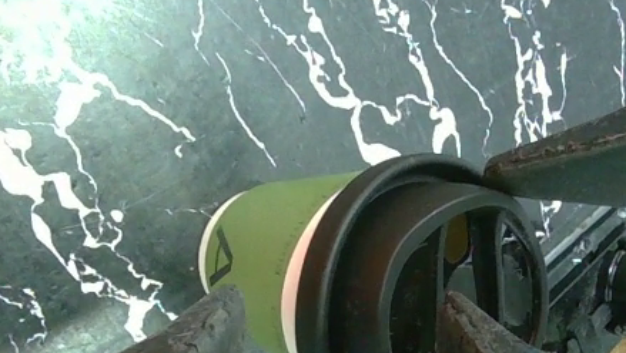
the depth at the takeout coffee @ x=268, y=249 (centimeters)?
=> 18.1 cm.
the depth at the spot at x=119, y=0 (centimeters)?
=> 24.2 cm.
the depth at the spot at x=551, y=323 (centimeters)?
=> 36.4 cm.
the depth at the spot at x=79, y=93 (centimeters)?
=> 23.4 cm.
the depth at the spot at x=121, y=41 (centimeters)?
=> 24.2 cm.
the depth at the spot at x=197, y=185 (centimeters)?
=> 25.8 cm.
